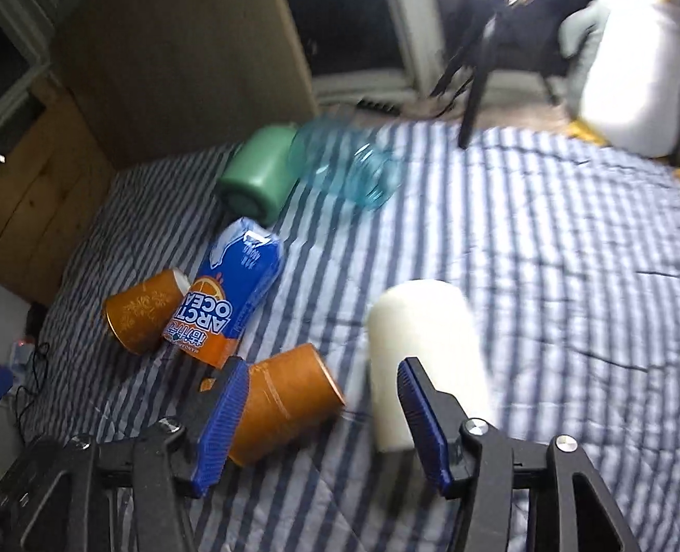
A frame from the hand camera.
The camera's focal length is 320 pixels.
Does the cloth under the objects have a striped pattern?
Yes, the cloth is striped.
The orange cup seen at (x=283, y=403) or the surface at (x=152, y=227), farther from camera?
My answer is the surface at (x=152, y=227).
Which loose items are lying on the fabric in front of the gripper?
Two brown cups, a blue and orange drink container, a white cylinder, a green container and a clear bluish container.
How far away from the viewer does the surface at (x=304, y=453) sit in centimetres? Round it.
It's 23 centimeters away.
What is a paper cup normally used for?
It is normally used for holding a drink.
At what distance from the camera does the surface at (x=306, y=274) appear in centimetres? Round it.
31 centimeters or so.
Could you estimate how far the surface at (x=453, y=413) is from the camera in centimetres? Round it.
That's 8 centimeters.
